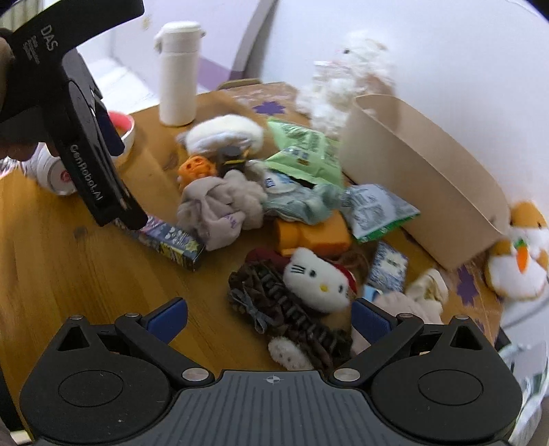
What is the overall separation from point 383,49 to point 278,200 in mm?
341

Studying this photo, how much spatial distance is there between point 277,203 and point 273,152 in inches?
6.32

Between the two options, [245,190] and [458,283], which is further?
[458,283]

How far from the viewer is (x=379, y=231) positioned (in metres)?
0.27

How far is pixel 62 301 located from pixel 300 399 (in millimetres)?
268

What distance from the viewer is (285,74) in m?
0.58

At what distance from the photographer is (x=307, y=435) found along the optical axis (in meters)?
0.04

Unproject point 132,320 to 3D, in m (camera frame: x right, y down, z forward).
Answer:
(-0.050, 0.029, 0.081)

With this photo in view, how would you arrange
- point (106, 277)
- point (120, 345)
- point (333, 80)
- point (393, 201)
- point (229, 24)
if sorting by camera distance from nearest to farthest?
1. point (120, 345)
2. point (106, 277)
3. point (393, 201)
4. point (333, 80)
5. point (229, 24)

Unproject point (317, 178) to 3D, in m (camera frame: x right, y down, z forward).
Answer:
(0.062, -0.082, 0.331)

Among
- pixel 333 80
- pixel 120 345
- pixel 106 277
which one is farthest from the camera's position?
pixel 333 80

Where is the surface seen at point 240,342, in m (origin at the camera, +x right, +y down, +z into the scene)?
(-0.028, 0.092, 0.220)

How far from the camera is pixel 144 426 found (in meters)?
0.04

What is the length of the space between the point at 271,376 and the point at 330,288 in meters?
0.17

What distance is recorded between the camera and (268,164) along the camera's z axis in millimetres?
309

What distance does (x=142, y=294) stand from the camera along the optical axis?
0.23 metres

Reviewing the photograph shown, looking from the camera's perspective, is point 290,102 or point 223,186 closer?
point 223,186

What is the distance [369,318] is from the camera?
0.349 feet

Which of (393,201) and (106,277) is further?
(393,201)

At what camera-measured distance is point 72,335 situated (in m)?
0.07

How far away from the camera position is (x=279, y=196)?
283 mm

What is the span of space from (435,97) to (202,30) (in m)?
0.41

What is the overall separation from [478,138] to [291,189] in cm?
36.6
